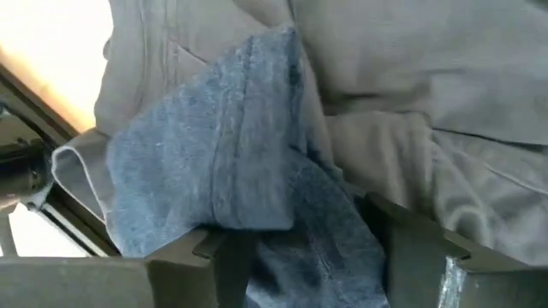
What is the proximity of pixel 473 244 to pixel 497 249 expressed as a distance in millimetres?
79

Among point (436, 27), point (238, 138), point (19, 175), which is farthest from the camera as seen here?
point (19, 175)

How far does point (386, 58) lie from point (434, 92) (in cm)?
2.7

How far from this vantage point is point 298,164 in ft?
0.273

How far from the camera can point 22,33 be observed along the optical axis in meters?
0.210

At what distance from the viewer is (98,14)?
19.4 cm

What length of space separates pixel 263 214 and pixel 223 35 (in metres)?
0.095

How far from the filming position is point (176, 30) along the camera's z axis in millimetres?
142

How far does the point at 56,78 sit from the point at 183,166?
199 millimetres

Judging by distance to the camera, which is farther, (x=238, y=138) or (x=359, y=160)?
(x=359, y=160)

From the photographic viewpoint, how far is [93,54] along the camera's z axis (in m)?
0.205

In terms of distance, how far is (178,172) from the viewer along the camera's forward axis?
9.4cm

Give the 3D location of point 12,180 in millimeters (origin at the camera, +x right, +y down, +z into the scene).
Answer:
(-172, 16, 178)

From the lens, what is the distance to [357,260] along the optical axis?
0.083 m

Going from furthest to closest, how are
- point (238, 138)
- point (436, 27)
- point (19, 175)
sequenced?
point (19, 175)
point (436, 27)
point (238, 138)

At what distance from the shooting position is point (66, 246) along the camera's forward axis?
0.777 ft

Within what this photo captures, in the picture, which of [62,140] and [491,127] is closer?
[491,127]

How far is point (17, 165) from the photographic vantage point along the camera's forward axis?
179 millimetres

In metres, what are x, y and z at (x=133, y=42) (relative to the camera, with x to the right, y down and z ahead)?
(-0.081, -0.064, 0.154)

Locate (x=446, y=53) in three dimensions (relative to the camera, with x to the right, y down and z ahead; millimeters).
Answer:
(74, -45, 120)

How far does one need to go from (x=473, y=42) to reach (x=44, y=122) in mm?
271

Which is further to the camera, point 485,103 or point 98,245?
point 98,245
